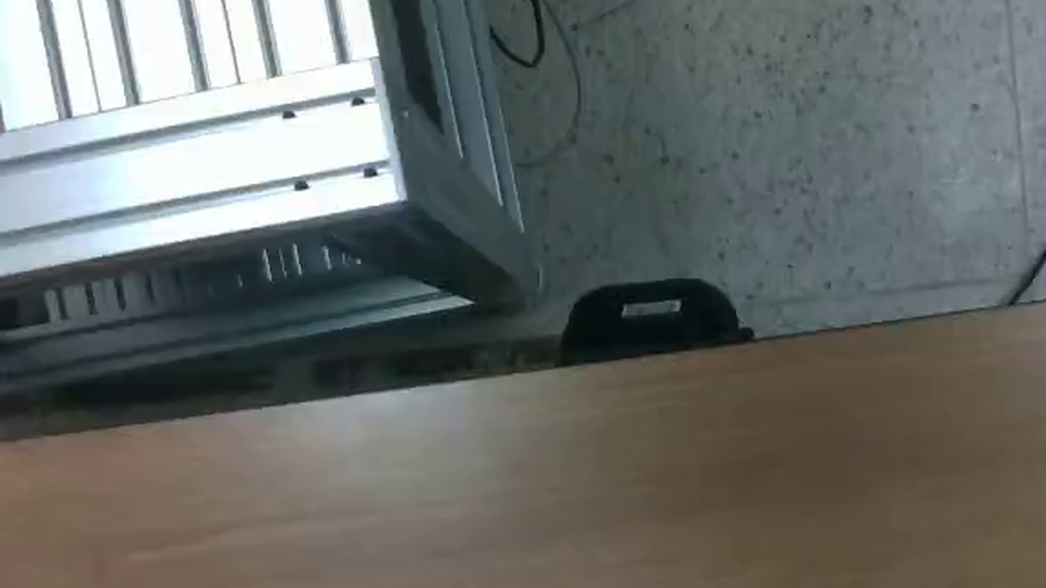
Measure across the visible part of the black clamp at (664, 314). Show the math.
Actual size ≈ 12.6 cm
Opposite edges: (566, 328), (732, 306)
Apparent size = √((732 - 566)² + (328 - 306)²) = 167 px
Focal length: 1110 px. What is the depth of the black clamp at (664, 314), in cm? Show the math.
Depth = focal length · actual size / apparent size = 1110 · 12.6 / 167 = 83.7 cm
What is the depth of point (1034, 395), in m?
0.51
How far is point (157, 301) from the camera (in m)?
1.10
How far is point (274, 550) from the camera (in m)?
0.53
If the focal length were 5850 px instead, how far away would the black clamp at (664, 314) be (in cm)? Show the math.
Depth = focal length · actual size / apparent size = 5850 · 12.6 / 167 = 441.4 cm
